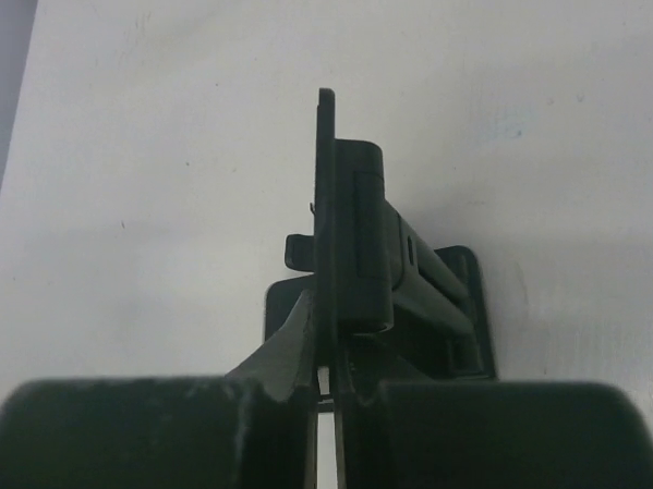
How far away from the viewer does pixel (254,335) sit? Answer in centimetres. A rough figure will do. ~26 centimetres.
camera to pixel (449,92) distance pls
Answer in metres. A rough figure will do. ~0.22 metres.
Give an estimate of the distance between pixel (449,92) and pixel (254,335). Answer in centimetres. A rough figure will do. ~18 centimetres.
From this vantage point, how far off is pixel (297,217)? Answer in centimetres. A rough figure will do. ~26 centimetres.
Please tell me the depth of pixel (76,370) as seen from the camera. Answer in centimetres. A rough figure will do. ~38 centimetres.
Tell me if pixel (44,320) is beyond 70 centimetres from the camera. No.
